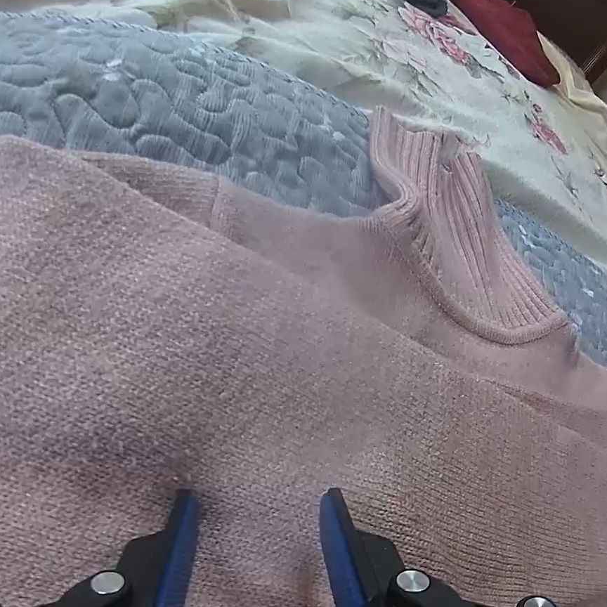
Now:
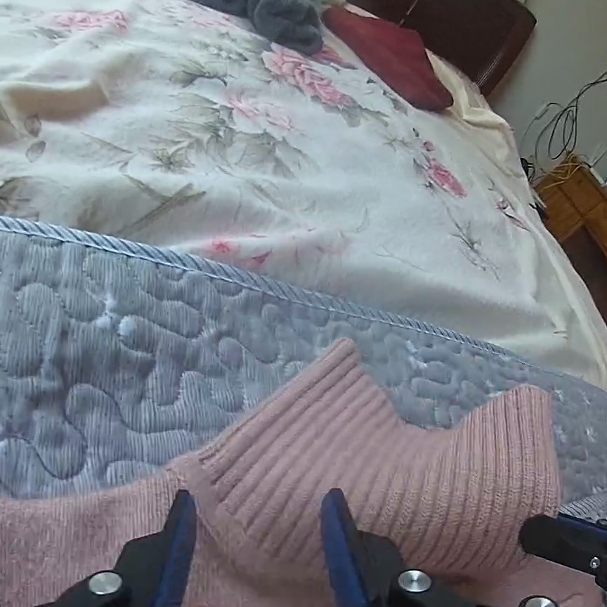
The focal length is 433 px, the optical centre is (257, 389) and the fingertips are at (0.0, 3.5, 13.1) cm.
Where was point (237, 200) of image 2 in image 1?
[402, 92]
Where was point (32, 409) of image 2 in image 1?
[278, 158]
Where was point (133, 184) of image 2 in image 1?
[333, 62]
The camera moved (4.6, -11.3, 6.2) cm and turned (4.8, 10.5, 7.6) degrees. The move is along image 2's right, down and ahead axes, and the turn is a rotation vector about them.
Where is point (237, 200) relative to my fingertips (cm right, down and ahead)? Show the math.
In image 1: (402, 92)
Lens distortion: too large to triangulate
Depth ≈ 25.3 cm
Right of the camera ≈ -1.2 cm
Down from the camera ≈ -11.9 cm
From the fingertips = (right, down, depth) − fingertips = (-1.2, -11.9, 25.3) − (0.0, 3.5, 13.1) = (-1.2, -15.4, 12.2) cm
Between the fingers? no
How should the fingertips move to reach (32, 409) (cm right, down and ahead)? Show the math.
In image 1: (278, 158)
Lens distortion: too large to triangulate
Depth ≈ 15.5 cm
Right of the camera ≈ -8.9 cm
Down from the camera ≈ 0.8 cm
From the fingertips = (right, down, depth) − fingertips = (-8.9, 0.8, 15.5) − (0.0, 3.5, 13.1) = (-8.9, -2.7, 2.4) cm
Between the fingers? no
